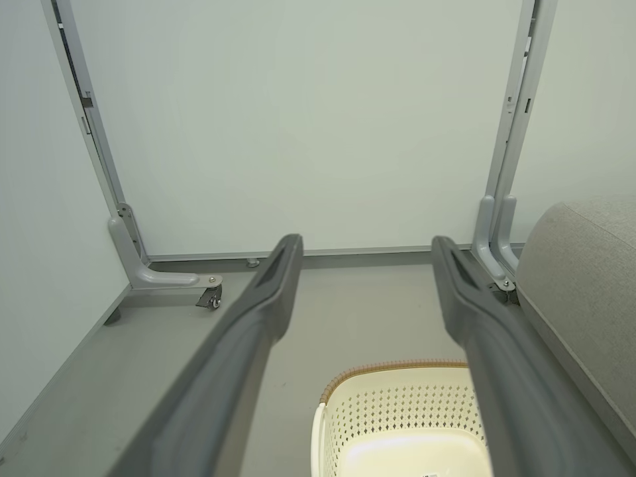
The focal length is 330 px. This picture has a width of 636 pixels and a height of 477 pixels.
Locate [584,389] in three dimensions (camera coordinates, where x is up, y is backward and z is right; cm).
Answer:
(-26.5, -50.8, 46.2)

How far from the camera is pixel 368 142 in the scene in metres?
0.79

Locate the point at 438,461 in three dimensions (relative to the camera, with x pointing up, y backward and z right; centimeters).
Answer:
(-36.0, -50.5, 19.4)

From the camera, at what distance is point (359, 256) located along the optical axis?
3.398ft

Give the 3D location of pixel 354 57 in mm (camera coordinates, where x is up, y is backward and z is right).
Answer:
(400, -697, 80)

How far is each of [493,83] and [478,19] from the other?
0.476ft

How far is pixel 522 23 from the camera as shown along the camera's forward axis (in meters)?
0.65

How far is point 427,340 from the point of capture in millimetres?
727

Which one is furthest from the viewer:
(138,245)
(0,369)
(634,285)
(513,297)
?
(138,245)

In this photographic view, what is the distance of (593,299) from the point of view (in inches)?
18.83

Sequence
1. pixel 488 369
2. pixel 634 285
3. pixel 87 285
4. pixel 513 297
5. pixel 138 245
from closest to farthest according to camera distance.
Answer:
pixel 488 369 < pixel 634 285 < pixel 87 285 < pixel 513 297 < pixel 138 245

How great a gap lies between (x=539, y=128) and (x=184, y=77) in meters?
0.86

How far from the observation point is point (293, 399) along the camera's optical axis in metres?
0.63

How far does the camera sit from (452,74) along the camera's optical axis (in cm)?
70.9

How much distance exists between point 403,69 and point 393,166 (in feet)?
0.75

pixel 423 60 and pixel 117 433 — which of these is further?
pixel 423 60

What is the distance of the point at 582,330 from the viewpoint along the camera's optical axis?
1.644ft

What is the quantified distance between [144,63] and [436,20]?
63.3cm

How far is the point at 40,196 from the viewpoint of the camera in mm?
580

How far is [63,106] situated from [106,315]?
42.4cm

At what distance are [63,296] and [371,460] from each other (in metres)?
0.61

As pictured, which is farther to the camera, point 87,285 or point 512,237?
point 512,237

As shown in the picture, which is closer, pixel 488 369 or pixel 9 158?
pixel 488 369
